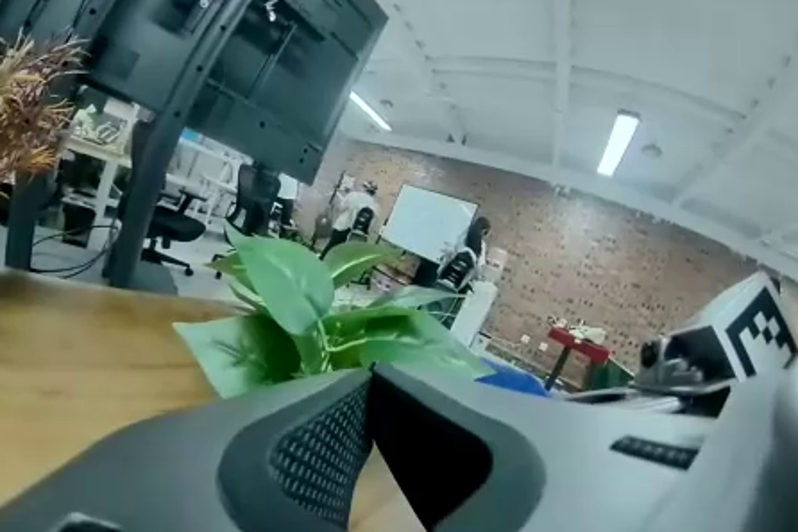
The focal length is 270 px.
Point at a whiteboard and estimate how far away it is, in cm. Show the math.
Location: (426, 223)
Edge pixels: (414, 253), (441, 193)
Apparent size = √((441 − 414)² + (253 − 193)²) = 66 px
True size ≈ 90.2 cm
Depth = focal length × true size / apparent size = 270 × 90.2 / 66 = 369.0 cm
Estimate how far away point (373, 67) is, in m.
2.963
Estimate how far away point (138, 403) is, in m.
0.167
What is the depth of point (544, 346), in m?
2.717
